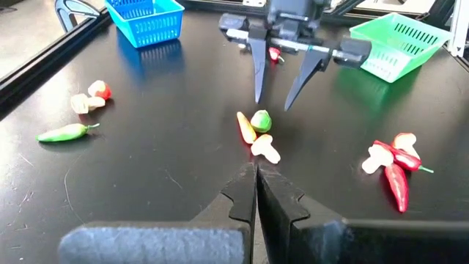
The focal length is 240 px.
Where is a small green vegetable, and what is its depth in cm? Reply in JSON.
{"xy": [261, 120], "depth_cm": 28.6}
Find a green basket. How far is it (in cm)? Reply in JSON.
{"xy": [407, 40], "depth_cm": 44.8}
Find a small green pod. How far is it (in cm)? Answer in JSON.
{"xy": [72, 131], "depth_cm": 27.0}
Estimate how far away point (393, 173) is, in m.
0.251
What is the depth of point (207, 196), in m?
0.235
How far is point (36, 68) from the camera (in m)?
0.358
